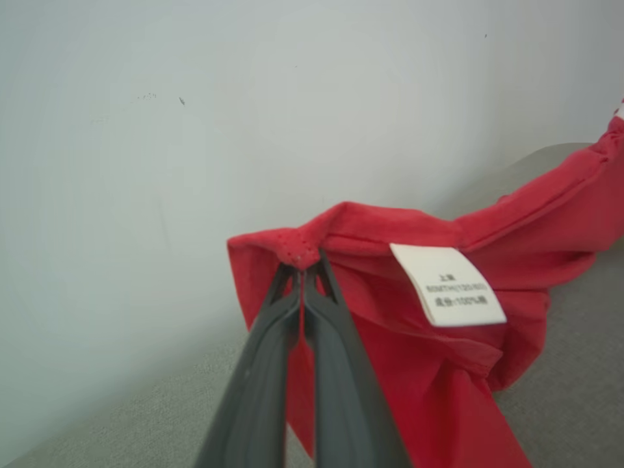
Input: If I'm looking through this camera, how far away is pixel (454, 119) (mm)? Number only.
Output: 627
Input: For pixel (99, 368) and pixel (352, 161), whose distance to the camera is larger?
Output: pixel (352, 161)
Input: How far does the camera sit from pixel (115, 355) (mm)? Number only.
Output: 412
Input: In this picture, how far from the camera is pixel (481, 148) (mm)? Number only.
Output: 697
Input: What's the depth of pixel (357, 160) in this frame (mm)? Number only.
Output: 536
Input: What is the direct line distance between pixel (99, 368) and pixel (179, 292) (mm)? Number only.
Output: 152
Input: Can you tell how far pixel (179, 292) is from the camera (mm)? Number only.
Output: 437
